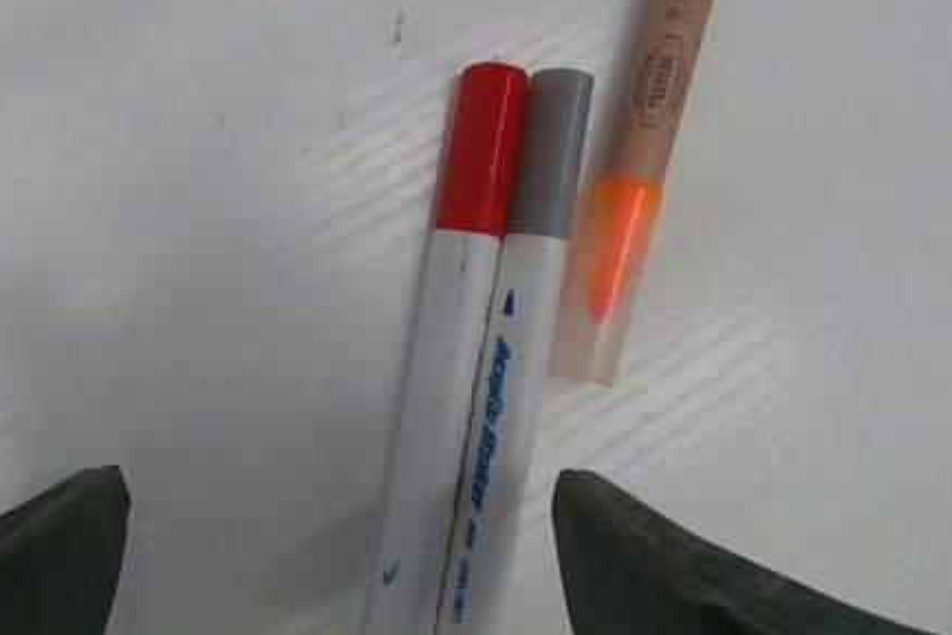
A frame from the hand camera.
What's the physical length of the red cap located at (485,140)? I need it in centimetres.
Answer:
I make the red cap located at (485,140) about 3.0 cm.
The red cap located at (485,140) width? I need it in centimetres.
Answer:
It measures about 1.2 cm.
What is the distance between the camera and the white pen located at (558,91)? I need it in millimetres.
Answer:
The white pen located at (558,91) sits about 156 mm away.
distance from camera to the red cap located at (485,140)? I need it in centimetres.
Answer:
Around 15.4 cm.
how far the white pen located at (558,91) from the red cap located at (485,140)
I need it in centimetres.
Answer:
My estimate is 1.7 cm.
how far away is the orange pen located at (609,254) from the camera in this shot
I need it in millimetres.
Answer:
Approximately 162 mm.
